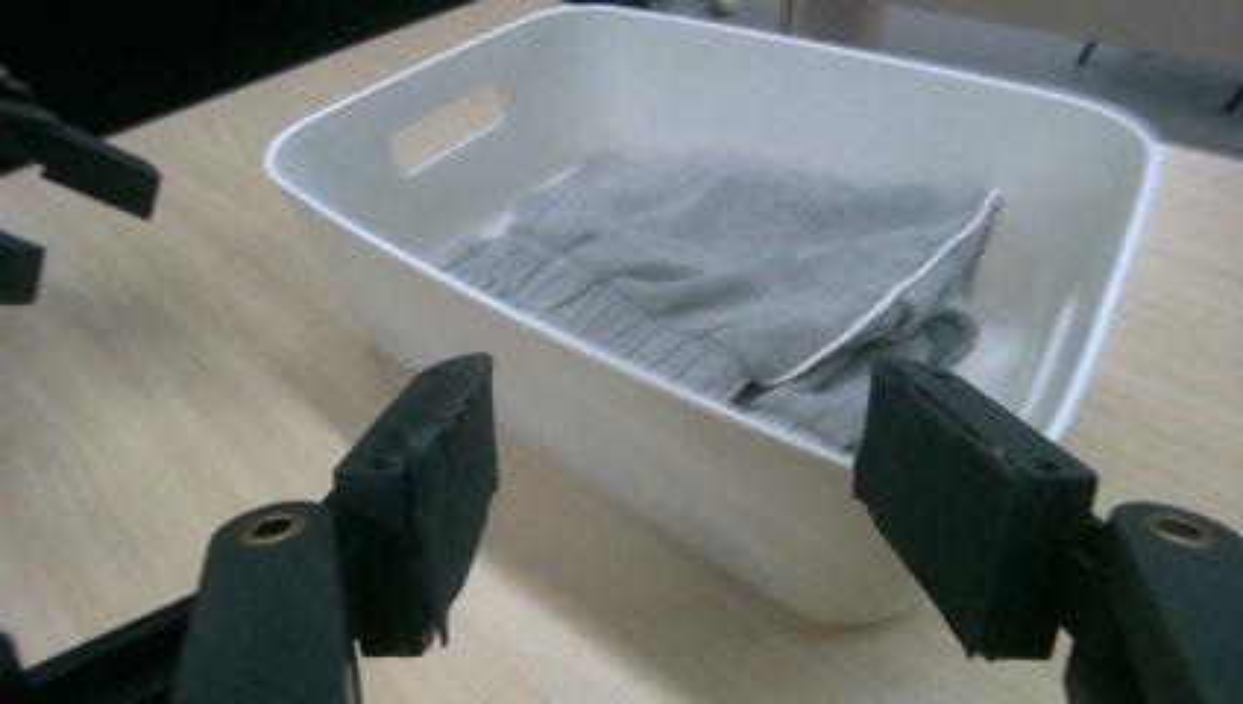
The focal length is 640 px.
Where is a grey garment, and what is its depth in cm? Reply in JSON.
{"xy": [743, 271], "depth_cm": 25.0}
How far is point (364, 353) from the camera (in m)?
0.293
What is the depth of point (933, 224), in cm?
24.8
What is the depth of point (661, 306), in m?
0.242
